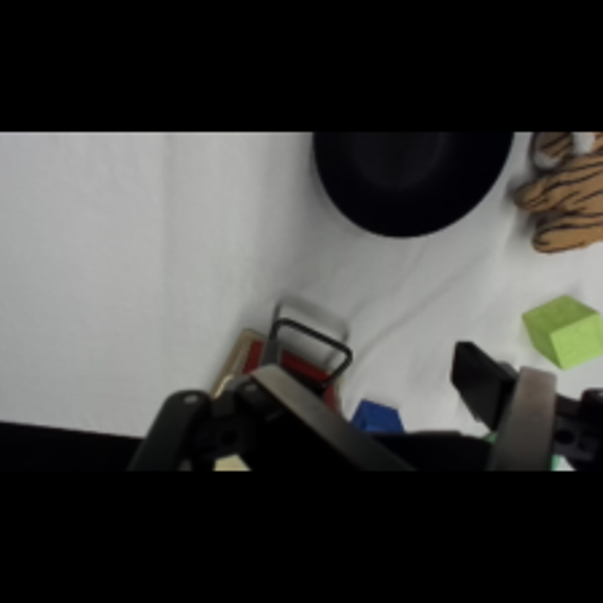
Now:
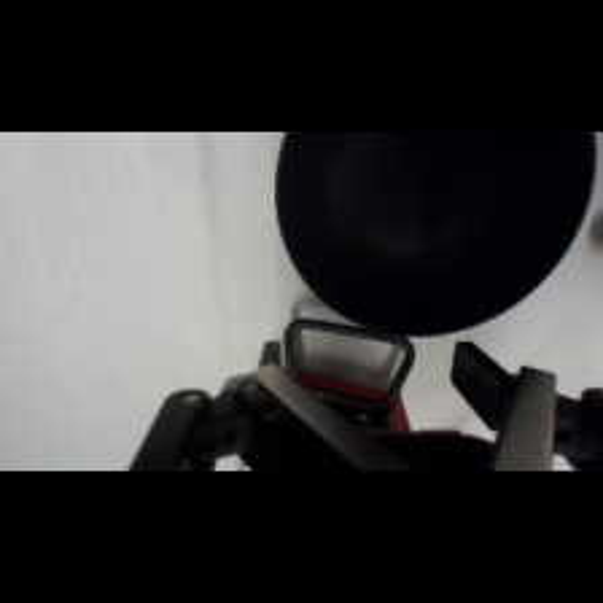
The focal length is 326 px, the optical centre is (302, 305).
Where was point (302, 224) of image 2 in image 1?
[323, 149]
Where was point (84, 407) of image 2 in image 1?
[98, 288]
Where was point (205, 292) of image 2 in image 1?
[229, 197]
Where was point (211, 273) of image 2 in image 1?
[236, 182]
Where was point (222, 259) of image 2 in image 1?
[247, 172]
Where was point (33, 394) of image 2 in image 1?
[48, 272]
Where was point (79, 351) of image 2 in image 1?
[103, 235]
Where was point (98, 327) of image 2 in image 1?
[125, 215]
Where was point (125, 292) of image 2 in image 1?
[157, 187]
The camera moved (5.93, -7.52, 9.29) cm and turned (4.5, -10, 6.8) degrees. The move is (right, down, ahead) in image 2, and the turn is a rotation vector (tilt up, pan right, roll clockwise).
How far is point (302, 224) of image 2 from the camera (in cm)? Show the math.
Match in image 1: (323, 149)
Lens distortion: small
Corrected for the turn = (323, 149) rotated by (-4.5, 10, -6.8) degrees = (362, 172)
Disparity in x = 362 − 302 = 60 px
Pixels from centre = 362 − 302 = 60 px
Depth = (focal length × move right − pixels from centre × move ahead) ÷ disparity = (326 × 5.93 − 60 × 9.29) ÷ 60 = (1933.18 − 557.4) ÷ 60 = 1375.78 ÷ 60 = 22.9 cm
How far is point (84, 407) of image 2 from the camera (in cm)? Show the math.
Match in image 1: (98, 288)
Lens distortion: small
Corrected for the turn = (98, 288) rotated by (-4.5, 10, -6.8) degrees = (171, 333)
Disparity in x = 171 − 84 = 87 px
Pixels from centre = 171 − 302 = -131 px
Depth = (focal length × move right − pixels from centre × move ahead) ÷ disparity = (326 × 5.93 − (-131) × 9.29) ÷ 87 = (1933.18 − (-1216.99)) ÷ 87 = 3150.17 ÷ 87 = 36.2 cm
